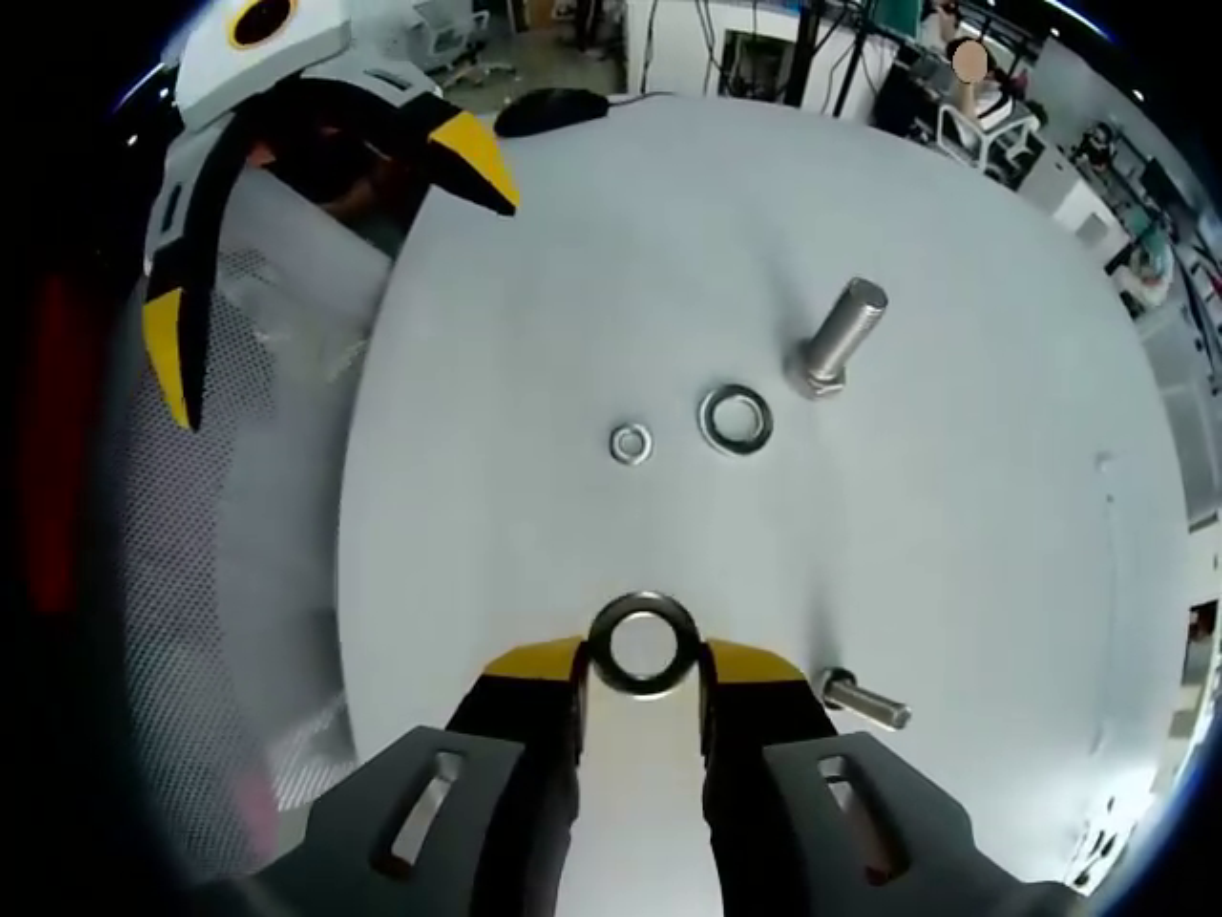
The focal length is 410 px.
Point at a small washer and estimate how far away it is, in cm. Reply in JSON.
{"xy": [728, 392], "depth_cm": 18.3}
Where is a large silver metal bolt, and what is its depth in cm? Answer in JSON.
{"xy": [816, 363], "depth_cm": 16.6}
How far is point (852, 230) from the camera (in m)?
0.222
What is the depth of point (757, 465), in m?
0.174
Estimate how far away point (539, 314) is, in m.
0.203
